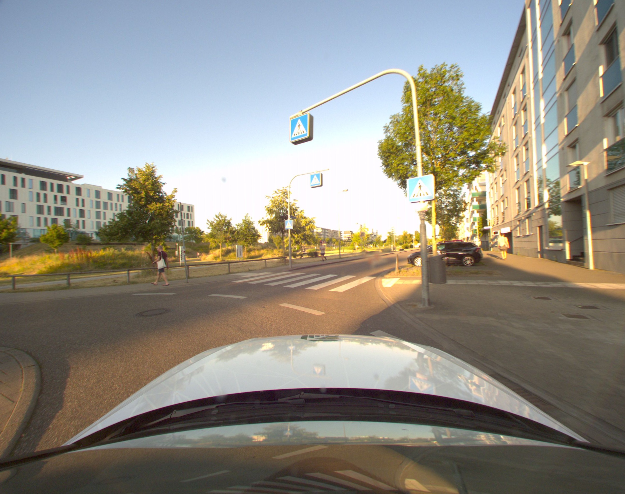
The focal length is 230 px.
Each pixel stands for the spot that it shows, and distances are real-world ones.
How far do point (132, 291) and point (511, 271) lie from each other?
15.6 meters

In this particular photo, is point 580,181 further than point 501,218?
No

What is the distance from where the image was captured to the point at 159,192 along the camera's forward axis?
46.4 ft

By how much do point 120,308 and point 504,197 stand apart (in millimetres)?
33427

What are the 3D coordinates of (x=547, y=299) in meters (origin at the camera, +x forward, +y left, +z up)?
(5.59, -5.50, -1.28)

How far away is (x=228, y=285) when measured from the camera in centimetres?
955

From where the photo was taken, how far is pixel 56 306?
703cm

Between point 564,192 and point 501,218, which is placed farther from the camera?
point 501,218

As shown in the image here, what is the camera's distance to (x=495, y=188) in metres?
30.5

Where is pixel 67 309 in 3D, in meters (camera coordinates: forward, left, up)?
(6.52, 6.94, -1.75)

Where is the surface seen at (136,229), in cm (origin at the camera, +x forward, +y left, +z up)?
(1307, 1006, 87)

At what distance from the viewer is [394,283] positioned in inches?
353

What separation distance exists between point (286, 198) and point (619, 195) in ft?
60.4

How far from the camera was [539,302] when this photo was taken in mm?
5378

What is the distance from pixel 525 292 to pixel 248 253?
42.1 metres

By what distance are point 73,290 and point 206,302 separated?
8.02 metres

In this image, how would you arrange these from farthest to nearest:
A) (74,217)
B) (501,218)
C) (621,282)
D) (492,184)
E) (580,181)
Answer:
1. (74,217)
2. (492,184)
3. (501,218)
4. (580,181)
5. (621,282)

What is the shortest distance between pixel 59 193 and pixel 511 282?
10675 cm

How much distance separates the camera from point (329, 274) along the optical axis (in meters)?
12.4

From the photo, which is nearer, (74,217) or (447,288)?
(447,288)

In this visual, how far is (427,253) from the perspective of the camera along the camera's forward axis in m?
15.0

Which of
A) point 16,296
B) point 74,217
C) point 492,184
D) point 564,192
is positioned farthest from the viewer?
point 74,217

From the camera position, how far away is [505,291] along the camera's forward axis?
6.52 metres
